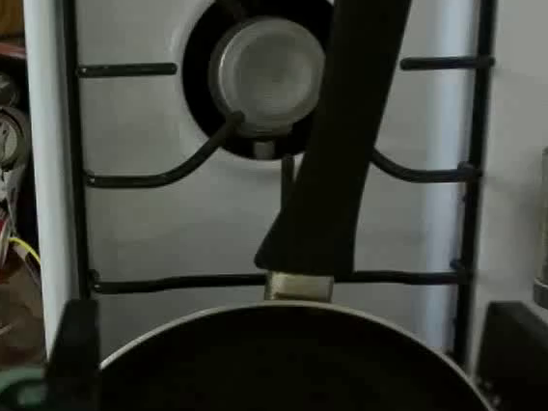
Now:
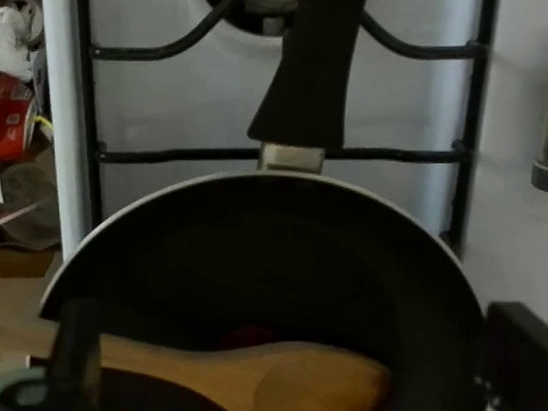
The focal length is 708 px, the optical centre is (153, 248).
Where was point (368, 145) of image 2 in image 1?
[369, 268]
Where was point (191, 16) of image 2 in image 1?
[184, 143]
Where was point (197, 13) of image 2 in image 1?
[191, 140]
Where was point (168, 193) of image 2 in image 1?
[174, 326]
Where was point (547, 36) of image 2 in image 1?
[537, 158]
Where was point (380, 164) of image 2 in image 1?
[379, 286]
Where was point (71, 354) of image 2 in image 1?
on the gripper
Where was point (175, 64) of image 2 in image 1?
[168, 188]
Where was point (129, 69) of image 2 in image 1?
[122, 196]
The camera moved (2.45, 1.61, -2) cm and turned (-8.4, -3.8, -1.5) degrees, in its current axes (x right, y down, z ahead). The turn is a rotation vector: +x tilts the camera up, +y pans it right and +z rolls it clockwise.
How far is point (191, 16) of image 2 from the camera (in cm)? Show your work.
In image 1: (184, 143)
Lens distortion: small
With the camera's turn undone = (184, 143) rotated by (8.4, 3.8, 1.5) degrees = (237, 34)
Parallax in x = 237 - 191 = 46 px
Pixels from centre = 237 - 153 = 84 px
Depth = (focal length · move right - pixels from centre · move ahead) / parallax = (708 · 2.45 - 84 · (-2)) / 46 = (1734.6 - (-168)) / 46 = 1902.6 / 46 = 41.4 cm
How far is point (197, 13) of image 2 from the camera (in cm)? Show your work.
In image 1: (191, 140)
Lens distortion: small
With the camera's turn undone = (191, 140) rotated by (8.4, 3.8, 1.5) degrees = (245, 31)
Parallax in x = 245 - 197 = 48 px
Pixels from centre = 245 - 153 = 92 px
Depth = (focal length · move right - pixels from centre · move ahead) / parallax = (708 · 2.45 - 92 · (-2)) / 48 = (1734.6 - (-184)) / 48 = 1918.6 / 48 = 40.0 cm
